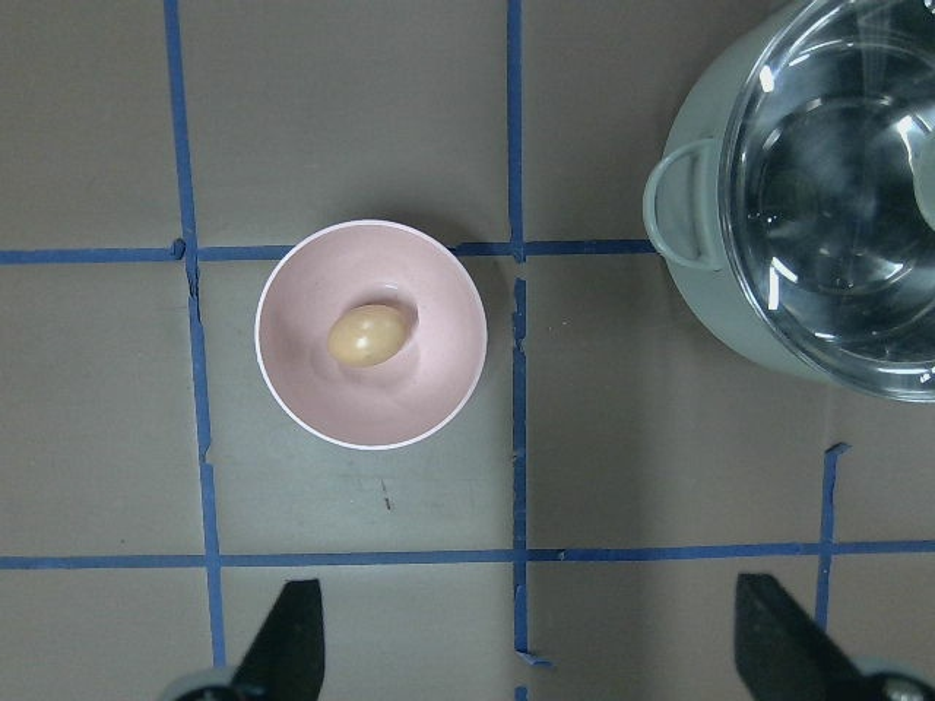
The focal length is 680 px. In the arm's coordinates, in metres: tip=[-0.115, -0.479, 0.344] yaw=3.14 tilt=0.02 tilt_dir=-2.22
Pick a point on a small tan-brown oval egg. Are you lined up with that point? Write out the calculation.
Small tan-brown oval egg: at (371, 332)
Where the gripper would land: (486, 384)
Gap right in the image: about -0.079 m
Gap up in the image: about 0.044 m
Image right, in the arm's axes = (cos(yaw), sin(yaw)) = (cos(3.14), sin(3.14)) = (-1.000, 0.002)
Image up, in the arm's axes = (-sin(yaw), cos(yaw)) = (-0.002, -1.000)
Move = gap right * image right + gap up * image up = -0.079 * (-1.000, 0.002) + 0.044 * (-0.002, -1.000) = (0.079, -0.044) m
New position = tip + move = (-0.115, -0.479) + (0.079, -0.044) = (-0.036, -0.523) m
Length of the move = sqrt(0.079^2 + (-0.044)^2) = 0.090 m
Lined up (within 0.02 m)? 0.090 >= 0.02, so no
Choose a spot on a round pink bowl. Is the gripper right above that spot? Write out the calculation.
Round pink bowl: at (395, 402)
Where the gripper would land: (486, 384)
Gap right in the image: about -0.067 m
Gap up in the image: about -0.009 m
Image right, in the arm's axes = (cos(yaw), sin(yaw)) = (cos(3.14), sin(3.14)) = (-1.000, 0.002)
Image up, in the arm's axes = (-sin(yaw), cos(yaw)) = (-0.002, -1.000)
Move = gap right * image right + gap up * image up = -0.067 * (-1.000, 0.002) + (-0.009) * (-0.002, -1.000) = (0.067, 0.009) m
New position = tip + move = (-0.115, -0.479) + (0.067, 0.009) = (-0.048, -0.470) m
Length of the move = sqrt(0.067^2 + 0.009^2) = 0.068 m
Lined up (within 0.02 m)? 0.068 >= 0.02, so no
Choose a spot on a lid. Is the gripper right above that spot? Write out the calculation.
Lid: at (826, 196)
Where the gripper would land: (486, 384)
Gap right in the image: about 0.227 m
Gap up in the image: about 0.127 m
Image right, in the arm's axes = (cos(yaw), sin(yaw)) = (cos(3.14), sin(3.14)) = (-1.000, 0.002)
Image up, in the arm's axes = (-sin(yaw), cos(yaw)) = (-0.002, -1.000)
Move = gap right * image right + gap up * image up = 0.227 * (-1.000, 0.002) + 0.127 * (-0.002, -1.000) = (-0.227, -0.127) m
New position = tip + move = (-0.115, -0.479) + (-0.227, -0.127) = (-0.342, -0.606) m
Length of the move = sqrt((-0.227)^2 + (-0.127)^2) = 0.260 m
Lined up (within 0.02 m)? 0.260 >= 0.02, so no
